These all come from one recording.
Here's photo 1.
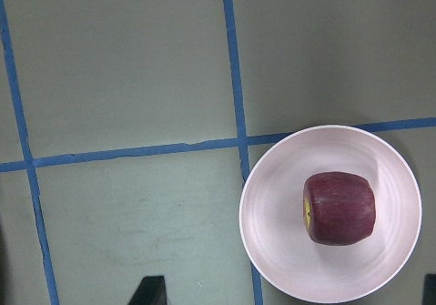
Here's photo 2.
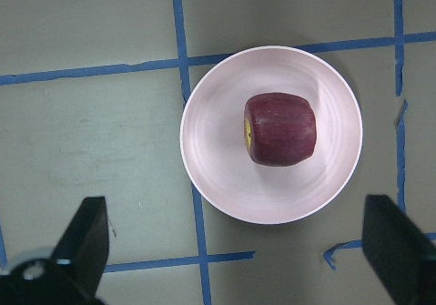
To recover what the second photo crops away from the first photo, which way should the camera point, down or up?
up
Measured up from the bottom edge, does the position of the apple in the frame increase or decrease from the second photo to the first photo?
decrease
